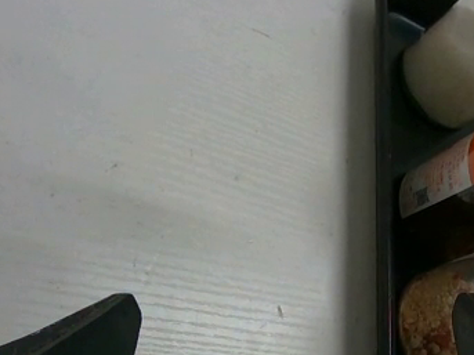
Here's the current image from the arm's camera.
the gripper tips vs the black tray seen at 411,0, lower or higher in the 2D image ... Lower
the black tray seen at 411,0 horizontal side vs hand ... Right
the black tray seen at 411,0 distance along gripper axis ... 26 cm
